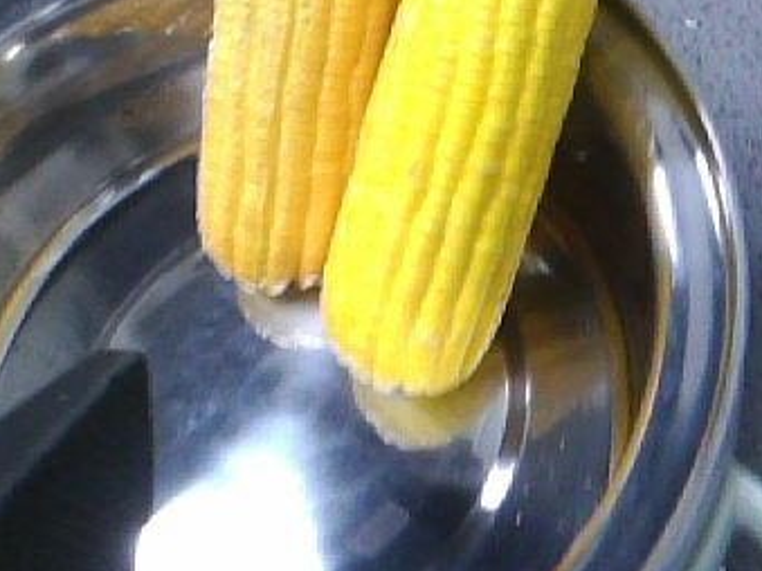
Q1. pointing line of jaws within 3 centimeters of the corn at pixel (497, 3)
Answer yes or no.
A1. yes

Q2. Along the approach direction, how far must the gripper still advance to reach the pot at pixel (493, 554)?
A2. around 14.1 centimeters

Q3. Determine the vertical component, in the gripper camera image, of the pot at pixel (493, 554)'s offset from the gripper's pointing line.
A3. down: 13.6 centimeters

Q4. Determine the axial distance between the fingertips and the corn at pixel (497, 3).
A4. around 14.3 centimeters

